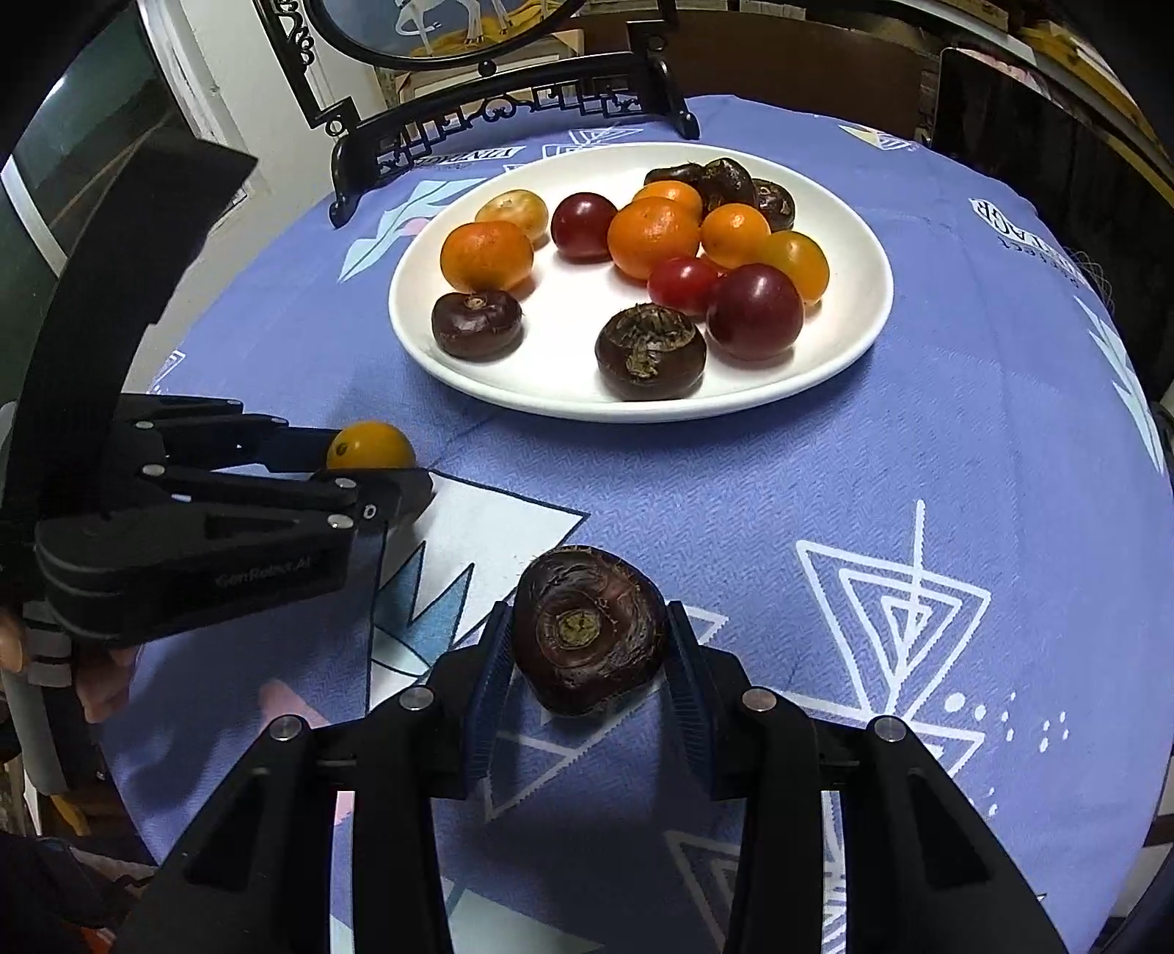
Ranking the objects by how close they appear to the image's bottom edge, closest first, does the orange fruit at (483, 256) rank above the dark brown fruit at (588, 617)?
no
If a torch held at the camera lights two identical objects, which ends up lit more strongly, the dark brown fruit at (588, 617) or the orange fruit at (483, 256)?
the dark brown fruit
